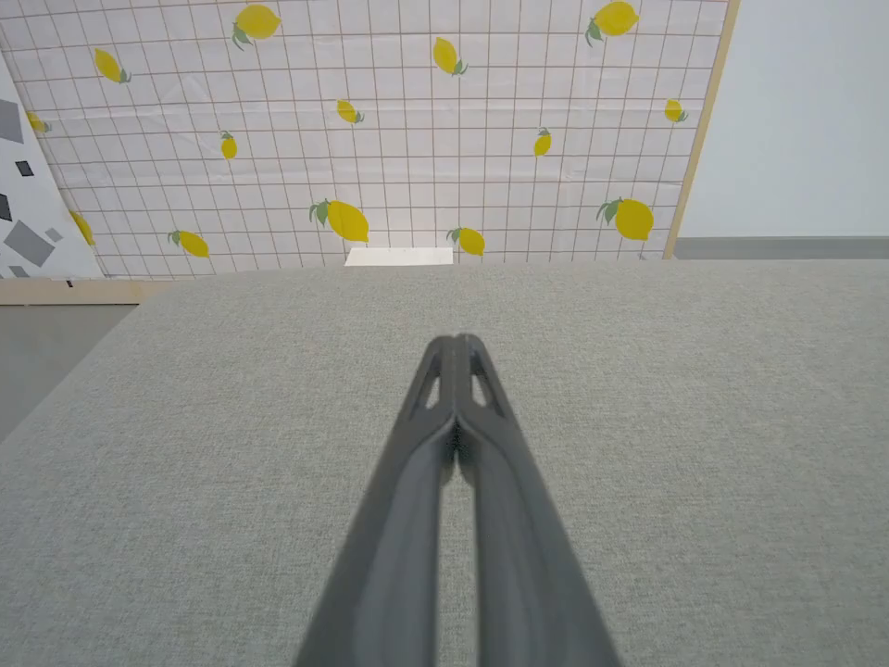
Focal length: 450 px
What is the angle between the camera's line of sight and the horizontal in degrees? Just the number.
37

